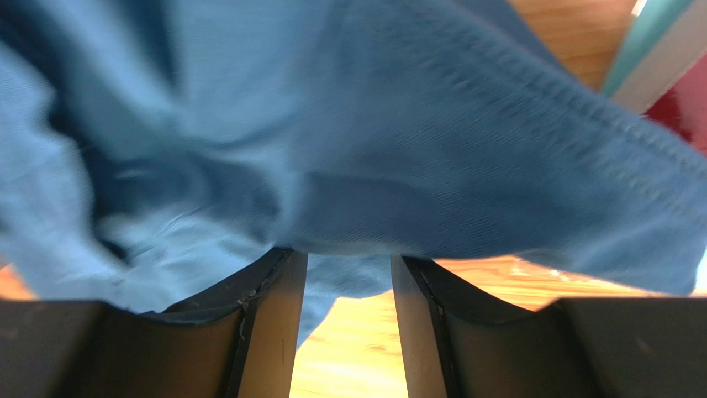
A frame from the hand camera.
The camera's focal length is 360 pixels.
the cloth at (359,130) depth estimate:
112mm
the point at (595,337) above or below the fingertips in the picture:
below
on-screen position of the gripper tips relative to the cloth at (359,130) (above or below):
below
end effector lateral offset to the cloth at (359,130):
right 4mm
